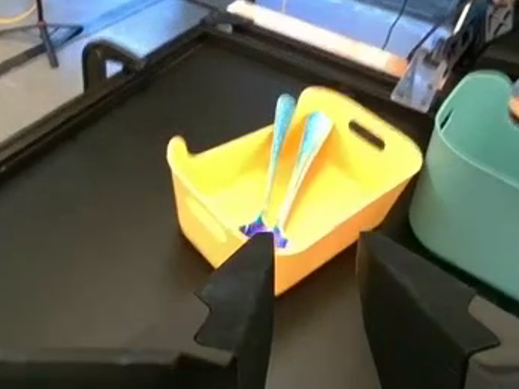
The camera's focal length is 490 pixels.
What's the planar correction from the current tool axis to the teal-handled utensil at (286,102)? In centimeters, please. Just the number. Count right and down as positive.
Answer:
0.6, 5.0
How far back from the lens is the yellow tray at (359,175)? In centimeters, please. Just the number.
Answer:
48.1
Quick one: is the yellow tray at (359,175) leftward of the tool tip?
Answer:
nope
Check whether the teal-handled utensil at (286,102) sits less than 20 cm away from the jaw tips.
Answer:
nope
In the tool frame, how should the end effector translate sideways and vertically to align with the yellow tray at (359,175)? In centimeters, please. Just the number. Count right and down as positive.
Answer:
7.8, 11.7
